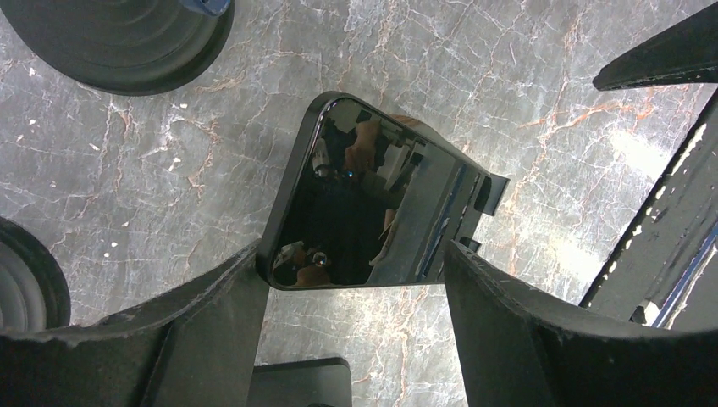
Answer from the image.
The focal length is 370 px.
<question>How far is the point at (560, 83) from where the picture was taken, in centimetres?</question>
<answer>It's roughly 24.9 centimetres from the lens.</answer>
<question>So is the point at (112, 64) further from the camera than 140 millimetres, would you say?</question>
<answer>yes</answer>
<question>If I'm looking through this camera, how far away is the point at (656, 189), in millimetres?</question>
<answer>Around 273 millimetres.</answer>
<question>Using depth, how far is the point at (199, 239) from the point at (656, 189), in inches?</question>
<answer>Approximately 12.8 inches.</answer>
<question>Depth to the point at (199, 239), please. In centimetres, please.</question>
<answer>I'd say 21.9 centimetres.</answer>
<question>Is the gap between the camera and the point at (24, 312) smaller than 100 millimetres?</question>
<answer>no</answer>
